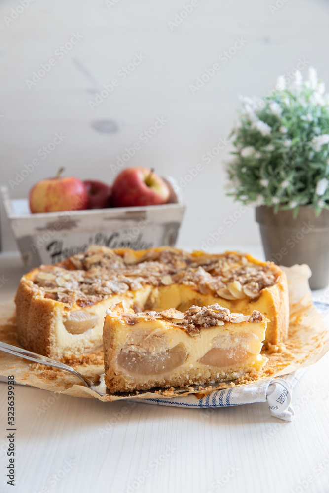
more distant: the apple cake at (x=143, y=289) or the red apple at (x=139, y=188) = red apple
